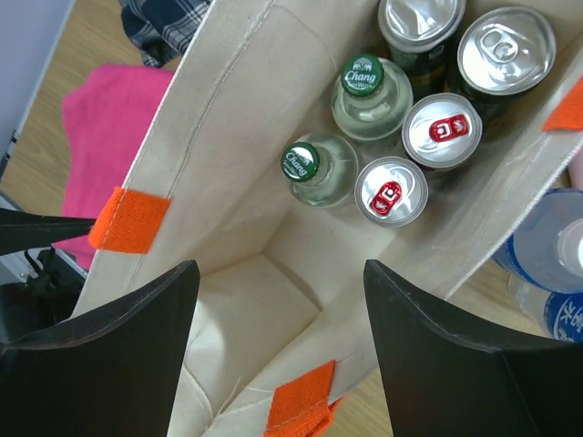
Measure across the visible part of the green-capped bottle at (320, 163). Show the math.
Real size ≈ 6.0 cm
Edge pixels: (309, 205), (329, 133)
Size in pixels = √((329 − 309)² + (205 − 133)²) = 75 px
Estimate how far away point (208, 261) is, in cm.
32.1
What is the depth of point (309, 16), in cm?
20.8
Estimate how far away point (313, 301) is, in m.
0.411
